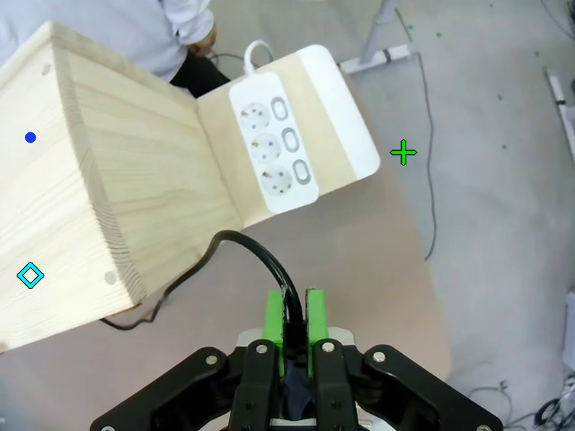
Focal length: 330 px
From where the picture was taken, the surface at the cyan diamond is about 0.17 m away.
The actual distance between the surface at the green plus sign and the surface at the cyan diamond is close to 1.44 m.
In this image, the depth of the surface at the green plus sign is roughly 1.38 m.
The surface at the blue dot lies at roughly 0.16 m from the camera.
